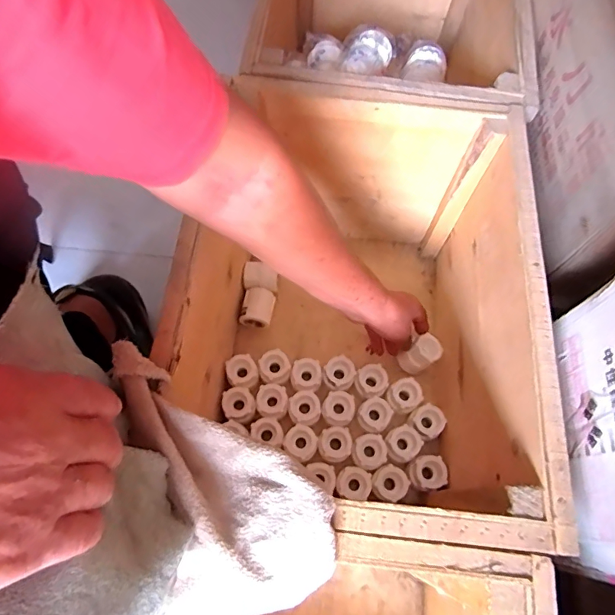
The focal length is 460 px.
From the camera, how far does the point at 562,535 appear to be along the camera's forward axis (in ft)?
1.02

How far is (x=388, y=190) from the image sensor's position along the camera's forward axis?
23.56 inches

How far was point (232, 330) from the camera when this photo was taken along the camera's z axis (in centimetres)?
60.4

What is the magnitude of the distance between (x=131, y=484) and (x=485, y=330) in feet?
1.14

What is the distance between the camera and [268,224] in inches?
12.51

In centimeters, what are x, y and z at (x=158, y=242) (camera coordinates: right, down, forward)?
(-22.6, -9.8, 69.3)

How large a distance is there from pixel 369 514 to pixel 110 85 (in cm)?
29.0

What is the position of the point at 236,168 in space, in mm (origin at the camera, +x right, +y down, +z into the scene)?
(-43, -84, 278)

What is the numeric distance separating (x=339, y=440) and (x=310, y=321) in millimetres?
178

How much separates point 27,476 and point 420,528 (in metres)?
0.25

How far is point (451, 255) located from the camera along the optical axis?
60.6 centimetres

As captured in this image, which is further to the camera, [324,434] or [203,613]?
[324,434]

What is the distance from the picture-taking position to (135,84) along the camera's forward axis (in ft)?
0.64

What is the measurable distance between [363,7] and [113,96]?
2.363ft

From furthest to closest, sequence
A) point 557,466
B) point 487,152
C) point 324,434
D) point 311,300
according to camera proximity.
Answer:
point 311,300 → point 324,434 → point 487,152 → point 557,466

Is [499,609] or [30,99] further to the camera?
[499,609]

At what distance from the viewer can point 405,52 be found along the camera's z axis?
1.929ft

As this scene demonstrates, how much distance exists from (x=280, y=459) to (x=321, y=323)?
13.47 inches

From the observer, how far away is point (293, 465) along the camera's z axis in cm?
32.0

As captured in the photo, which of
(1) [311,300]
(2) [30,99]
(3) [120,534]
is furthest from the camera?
(1) [311,300]

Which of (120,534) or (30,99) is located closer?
(30,99)

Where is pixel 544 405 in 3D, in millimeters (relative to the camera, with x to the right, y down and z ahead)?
(179, 74, 345)

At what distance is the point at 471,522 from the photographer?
12.27 inches
